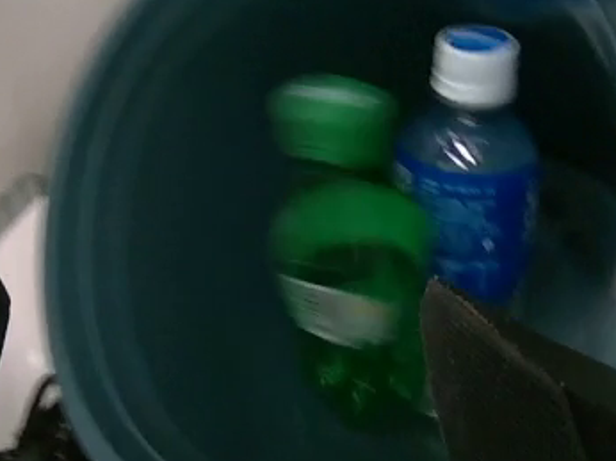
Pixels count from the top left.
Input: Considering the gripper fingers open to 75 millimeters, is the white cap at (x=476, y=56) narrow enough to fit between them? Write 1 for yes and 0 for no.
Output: 1
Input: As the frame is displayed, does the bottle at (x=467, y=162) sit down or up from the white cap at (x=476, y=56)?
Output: down
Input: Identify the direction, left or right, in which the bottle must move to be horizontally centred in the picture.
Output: left
